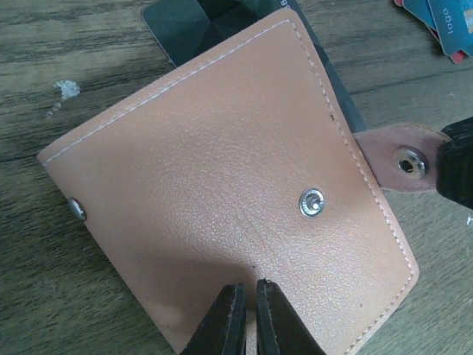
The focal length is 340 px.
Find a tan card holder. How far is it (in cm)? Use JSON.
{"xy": [189, 176], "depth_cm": 8.7}
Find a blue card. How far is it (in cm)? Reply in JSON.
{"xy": [465, 8], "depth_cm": 16.2}
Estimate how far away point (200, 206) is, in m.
0.088
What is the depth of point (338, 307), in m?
0.106
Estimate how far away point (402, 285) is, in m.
0.115
